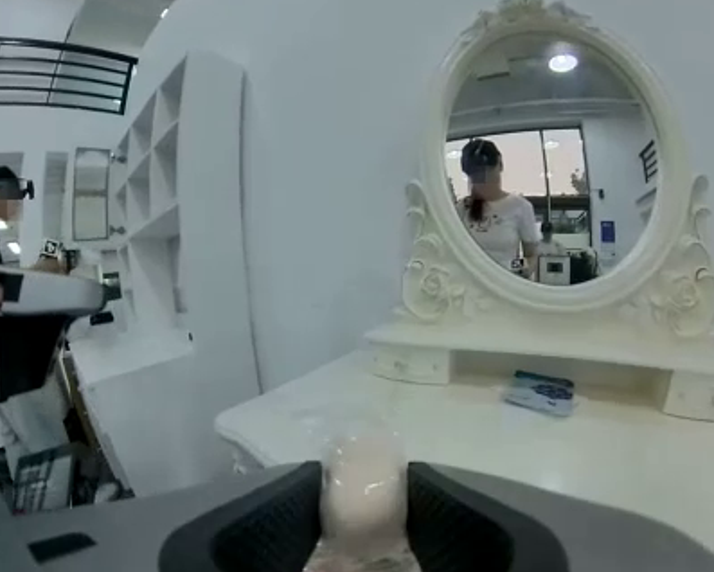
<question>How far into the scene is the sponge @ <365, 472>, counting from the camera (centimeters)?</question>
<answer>9.0 cm</answer>
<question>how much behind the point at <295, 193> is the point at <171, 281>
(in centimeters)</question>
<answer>51.4 cm</answer>
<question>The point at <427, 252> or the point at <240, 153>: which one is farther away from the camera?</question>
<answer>the point at <240, 153></answer>
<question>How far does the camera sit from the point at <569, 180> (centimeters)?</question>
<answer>46.3 cm</answer>
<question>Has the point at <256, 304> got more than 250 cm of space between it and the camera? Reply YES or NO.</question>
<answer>NO</answer>
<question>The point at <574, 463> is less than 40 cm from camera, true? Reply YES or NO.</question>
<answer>YES</answer>
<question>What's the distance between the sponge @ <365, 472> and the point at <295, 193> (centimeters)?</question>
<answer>88.0 cm</answer>
